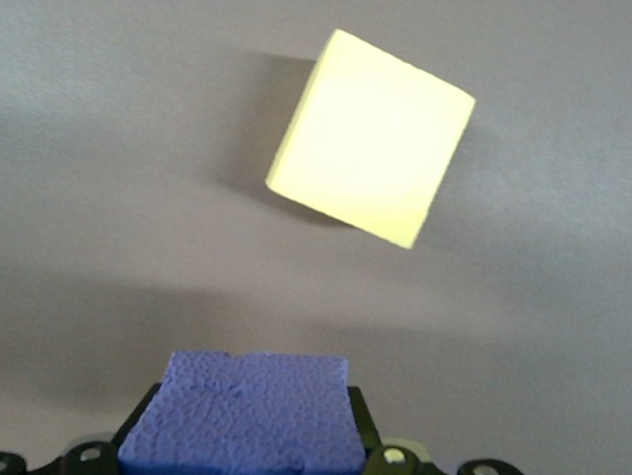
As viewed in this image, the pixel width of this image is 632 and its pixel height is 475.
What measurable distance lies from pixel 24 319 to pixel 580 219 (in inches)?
11.30

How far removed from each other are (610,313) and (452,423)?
0.103 metres

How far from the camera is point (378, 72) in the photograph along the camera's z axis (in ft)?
0.593

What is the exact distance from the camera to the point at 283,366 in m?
0.154

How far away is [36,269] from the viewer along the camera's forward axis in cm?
23.5

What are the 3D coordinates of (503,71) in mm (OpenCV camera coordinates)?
(91, -81, 245)

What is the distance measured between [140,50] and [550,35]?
0.643ft

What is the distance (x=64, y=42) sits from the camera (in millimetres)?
220

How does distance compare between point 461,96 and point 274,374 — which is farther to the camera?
point 461,96

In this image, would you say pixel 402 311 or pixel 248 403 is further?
pixel 402 311

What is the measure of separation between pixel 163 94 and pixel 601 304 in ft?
0.822

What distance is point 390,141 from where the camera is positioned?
18.5cm

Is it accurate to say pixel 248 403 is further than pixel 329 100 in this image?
No

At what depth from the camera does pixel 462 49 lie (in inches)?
9.50

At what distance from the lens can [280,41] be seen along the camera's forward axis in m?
0.231

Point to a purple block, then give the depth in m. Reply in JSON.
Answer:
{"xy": [242, 438], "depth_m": 0.118}

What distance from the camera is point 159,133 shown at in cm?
23.1

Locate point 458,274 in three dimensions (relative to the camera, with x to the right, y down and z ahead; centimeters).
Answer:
(7.3, 1.9, 26.0)
